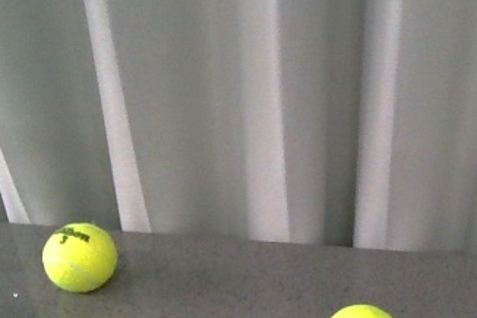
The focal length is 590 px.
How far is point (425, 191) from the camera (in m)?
0.644
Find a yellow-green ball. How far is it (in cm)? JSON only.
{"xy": [81, 255], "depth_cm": 54.9}
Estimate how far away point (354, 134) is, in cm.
63.7
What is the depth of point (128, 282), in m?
0.601
